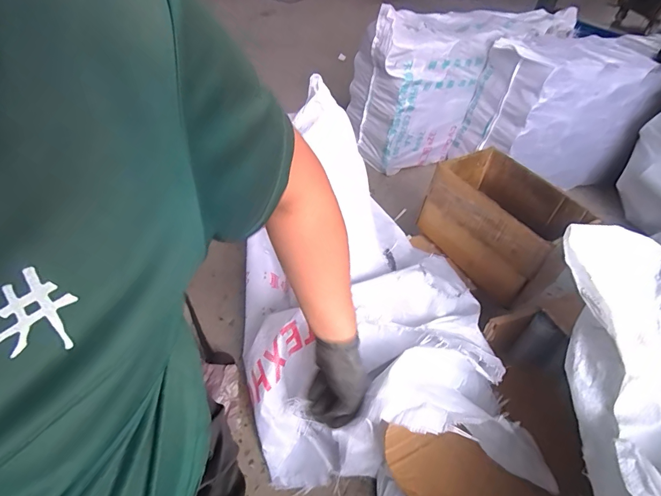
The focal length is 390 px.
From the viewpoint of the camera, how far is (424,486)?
1.883 ft

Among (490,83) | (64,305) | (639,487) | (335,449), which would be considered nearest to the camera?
(64,305)

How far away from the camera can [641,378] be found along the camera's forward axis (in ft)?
1.36

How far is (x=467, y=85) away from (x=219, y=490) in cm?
137.3

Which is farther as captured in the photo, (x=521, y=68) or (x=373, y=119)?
(x=373, y=119)

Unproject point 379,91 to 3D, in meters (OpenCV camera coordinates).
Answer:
(0.163, -0.521, 1.282)

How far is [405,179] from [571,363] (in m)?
1.06

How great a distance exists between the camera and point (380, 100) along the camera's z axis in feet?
4.26

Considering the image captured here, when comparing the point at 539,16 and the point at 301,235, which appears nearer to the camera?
the point at 301,235

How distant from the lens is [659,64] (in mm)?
1182

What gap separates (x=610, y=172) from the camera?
1406 millimetres

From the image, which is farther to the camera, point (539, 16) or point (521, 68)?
point (539, 16)

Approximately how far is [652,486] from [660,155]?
1199 millimetres

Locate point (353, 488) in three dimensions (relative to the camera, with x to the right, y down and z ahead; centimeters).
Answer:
(4.3, 44.4, 71.2)

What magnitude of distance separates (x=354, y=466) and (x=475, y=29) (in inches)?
53.13

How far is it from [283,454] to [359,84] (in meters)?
1.17

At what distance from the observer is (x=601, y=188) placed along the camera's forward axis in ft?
4.77

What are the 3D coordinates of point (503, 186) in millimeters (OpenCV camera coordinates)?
(440, -158, 982)

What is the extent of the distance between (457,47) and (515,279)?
30.93 inches

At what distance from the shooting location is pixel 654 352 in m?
0.41

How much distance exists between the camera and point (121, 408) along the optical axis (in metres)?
0.20

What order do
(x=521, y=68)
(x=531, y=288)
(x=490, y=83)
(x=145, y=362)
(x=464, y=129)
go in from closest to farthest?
(x=145, y=362)
(x=531, y=288)
(x=521, y=68)
(x=490, y=83)
(x=464, y=129)

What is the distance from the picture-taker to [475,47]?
123.3 centimetres
